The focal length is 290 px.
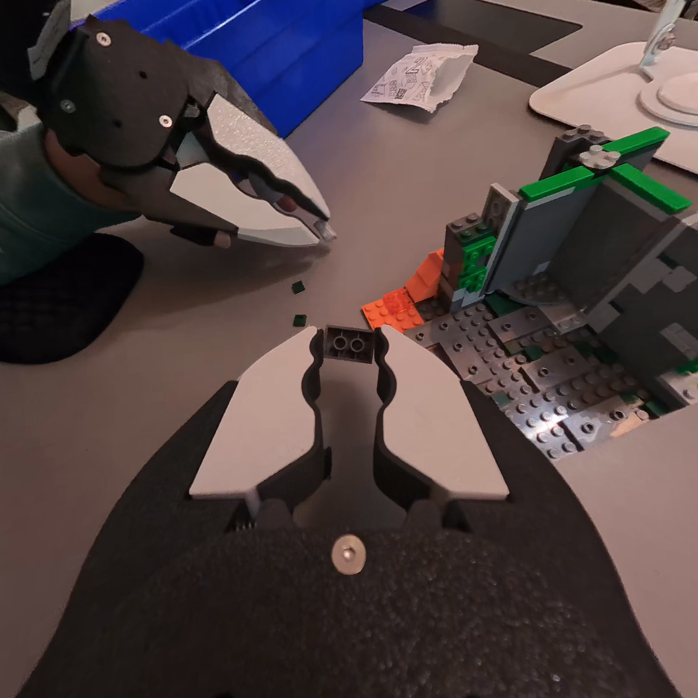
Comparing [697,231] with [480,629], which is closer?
[480,629]

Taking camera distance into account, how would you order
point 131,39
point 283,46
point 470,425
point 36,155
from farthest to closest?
point 283,46 > point 36,155 > point 131,39 > point 470,425

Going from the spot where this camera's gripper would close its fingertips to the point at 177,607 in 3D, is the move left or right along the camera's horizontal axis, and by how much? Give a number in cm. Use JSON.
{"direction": "left", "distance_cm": 2.6}

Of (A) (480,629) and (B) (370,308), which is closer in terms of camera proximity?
(A) (480,629)

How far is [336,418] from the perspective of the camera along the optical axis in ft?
0.56

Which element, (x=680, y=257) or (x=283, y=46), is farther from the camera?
(x=283, y=46)

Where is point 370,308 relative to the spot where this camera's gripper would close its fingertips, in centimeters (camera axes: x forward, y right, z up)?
(5.5, 1.5, 1.9)

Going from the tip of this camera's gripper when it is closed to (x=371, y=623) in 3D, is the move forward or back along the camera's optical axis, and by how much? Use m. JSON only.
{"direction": "back", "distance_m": 0.102}

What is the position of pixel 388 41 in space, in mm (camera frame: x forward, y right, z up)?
(410, 55, 430)

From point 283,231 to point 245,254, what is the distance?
0.07 m

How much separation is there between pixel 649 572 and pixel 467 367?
110mm

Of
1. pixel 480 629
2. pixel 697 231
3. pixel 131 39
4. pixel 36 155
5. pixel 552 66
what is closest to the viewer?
pixel 480 629

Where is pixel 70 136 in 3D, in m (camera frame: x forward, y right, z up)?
(0.148, -0.140, 0.107)

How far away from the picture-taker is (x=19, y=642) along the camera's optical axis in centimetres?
14.2

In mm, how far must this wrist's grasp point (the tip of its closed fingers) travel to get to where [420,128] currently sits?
275

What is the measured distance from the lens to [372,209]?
0.25 metres

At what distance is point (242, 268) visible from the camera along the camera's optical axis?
0.24 m

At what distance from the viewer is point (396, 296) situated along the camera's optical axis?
20.0cm

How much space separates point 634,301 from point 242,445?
18.1 cm

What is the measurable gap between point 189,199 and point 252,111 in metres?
0.07

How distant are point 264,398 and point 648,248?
16.8 cm

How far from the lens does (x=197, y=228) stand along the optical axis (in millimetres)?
190

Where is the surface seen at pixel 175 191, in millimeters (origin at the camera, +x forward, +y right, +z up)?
(169, -100, 91)

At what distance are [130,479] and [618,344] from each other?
0.930 ft

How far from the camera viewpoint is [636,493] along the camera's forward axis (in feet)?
0.44

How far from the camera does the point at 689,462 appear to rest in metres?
0.14

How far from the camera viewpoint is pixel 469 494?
62mm
